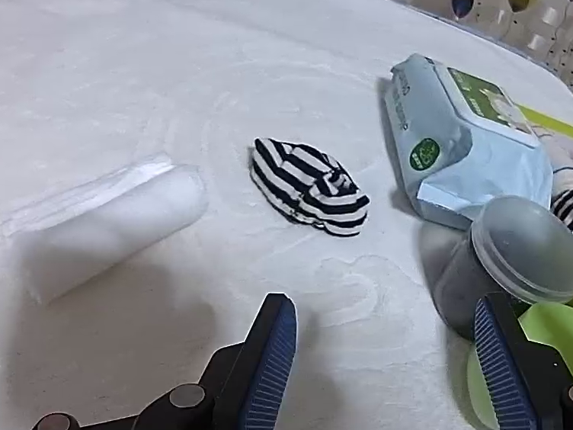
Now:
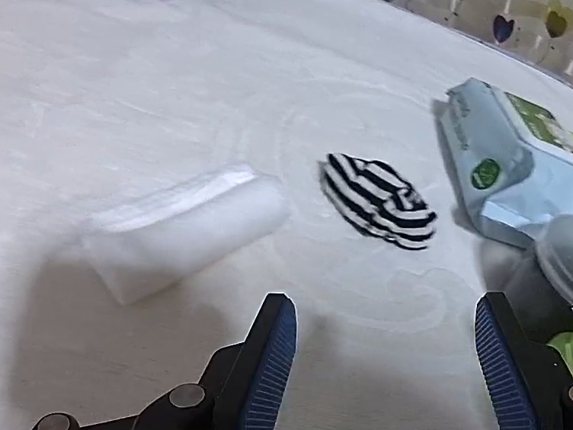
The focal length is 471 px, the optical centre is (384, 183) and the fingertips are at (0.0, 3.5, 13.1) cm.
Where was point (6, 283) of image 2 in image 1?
out of view
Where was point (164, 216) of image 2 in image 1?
[77, 213]
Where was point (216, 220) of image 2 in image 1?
[132, 214]
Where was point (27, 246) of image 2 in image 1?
out of view
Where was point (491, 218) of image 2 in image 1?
[426, 200]
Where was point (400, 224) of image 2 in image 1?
[326, 210]
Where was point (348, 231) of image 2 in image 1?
[276, 219]
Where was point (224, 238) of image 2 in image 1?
[140, 232]
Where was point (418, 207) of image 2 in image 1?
[346, 192]
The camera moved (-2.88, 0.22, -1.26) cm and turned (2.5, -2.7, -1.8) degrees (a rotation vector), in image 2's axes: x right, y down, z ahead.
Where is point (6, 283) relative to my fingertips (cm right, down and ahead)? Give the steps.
Match in image 1: out of view, so can't triangulate
Estimated depth ≈ 15.6 cm
Right of the camera ≈ -16.8 cm
Down from the camera ≈ 4.4 cm
Offset = (right, down, depth) - fingertips = (-16.8, 4.4, 15.6) - (0.0, 3.5, 13.1) = (-16.8, 0.9, 2.5) cm
Between the fingers? no
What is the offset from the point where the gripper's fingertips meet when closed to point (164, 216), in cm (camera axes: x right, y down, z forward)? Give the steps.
Match in image 1: (77, 213)
Lens distortion: too large to triangulate
Estimated depth ≈ 19.5 cm
Right of the camera ≈ -9.9 cm
Down from the camera ≈ 1.5 cm
Offset = (right, down, depth) - fingertips = (-9.9, 1.5, 19.5) - (0.0, 3.5, 13.1) = (-9.9, -2.0, 6.4) cm
Between the fingers? no
